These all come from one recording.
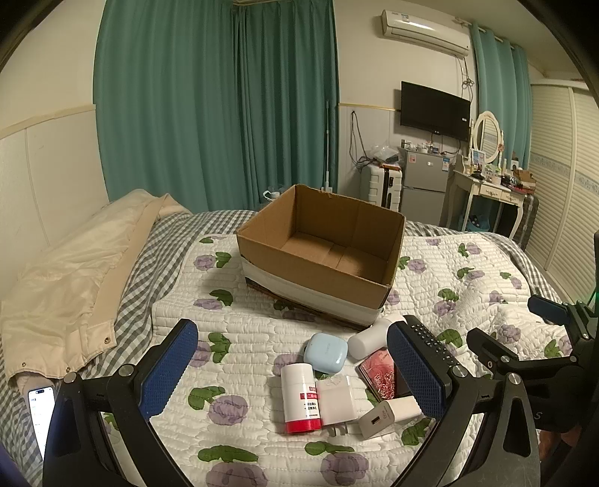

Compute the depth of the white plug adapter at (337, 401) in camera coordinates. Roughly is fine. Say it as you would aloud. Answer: two hundred four millimetres
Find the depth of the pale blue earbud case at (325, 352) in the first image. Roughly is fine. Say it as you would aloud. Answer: two hundred forty-four millimetres
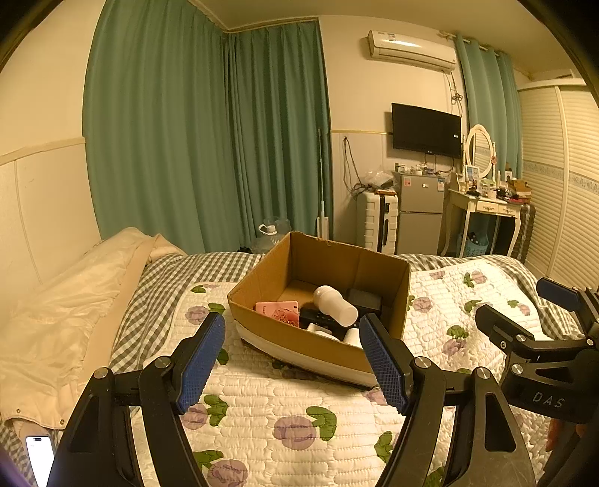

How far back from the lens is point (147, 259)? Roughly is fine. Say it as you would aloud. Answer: five hundred sixty-six millimetres
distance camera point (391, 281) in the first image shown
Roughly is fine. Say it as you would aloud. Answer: two hundred fifty-seven millimetres
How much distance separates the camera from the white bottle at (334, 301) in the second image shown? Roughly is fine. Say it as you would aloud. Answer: three hundred thirty millimetres
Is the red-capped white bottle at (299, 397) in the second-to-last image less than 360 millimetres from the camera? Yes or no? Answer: yes
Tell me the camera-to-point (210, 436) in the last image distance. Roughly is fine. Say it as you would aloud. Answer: one hundred ninety-six millimetres
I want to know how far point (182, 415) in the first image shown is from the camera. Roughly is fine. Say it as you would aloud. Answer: one hundred ninety millimetres
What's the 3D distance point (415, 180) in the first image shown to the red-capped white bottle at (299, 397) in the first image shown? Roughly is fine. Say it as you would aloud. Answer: one thousand seven hundred ninety-five millimetres
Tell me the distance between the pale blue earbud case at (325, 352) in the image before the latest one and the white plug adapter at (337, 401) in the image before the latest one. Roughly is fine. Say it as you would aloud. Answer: fifty-nine millimetres
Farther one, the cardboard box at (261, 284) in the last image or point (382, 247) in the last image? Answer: point (382, 247) in the last image
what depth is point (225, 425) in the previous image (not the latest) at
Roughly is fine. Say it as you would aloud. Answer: one hundred eighty-eight millimetres
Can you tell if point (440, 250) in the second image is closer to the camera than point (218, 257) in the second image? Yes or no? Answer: no
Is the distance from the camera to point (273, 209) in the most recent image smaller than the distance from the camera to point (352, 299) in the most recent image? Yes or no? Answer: no
